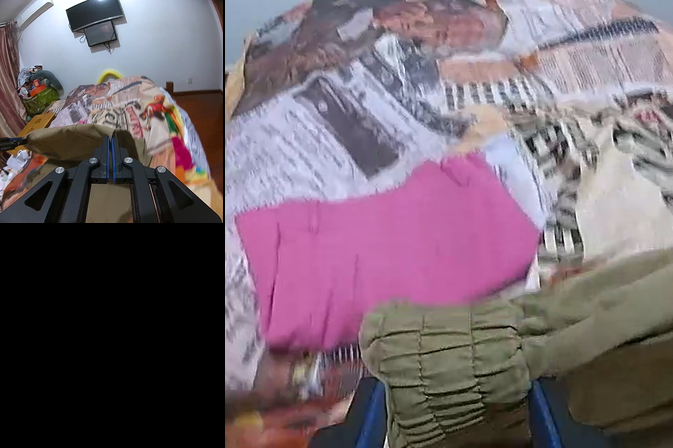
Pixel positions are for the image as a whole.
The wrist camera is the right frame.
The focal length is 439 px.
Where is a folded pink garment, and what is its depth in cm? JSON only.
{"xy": [385, 248], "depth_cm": 38.0}
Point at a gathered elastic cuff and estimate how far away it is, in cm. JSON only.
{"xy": [449, 370], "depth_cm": 13.8}
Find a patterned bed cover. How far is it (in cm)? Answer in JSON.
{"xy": [385, 93], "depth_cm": 53.4}
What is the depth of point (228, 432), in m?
0.254
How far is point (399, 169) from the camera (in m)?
0.490
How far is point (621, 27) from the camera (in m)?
0.550
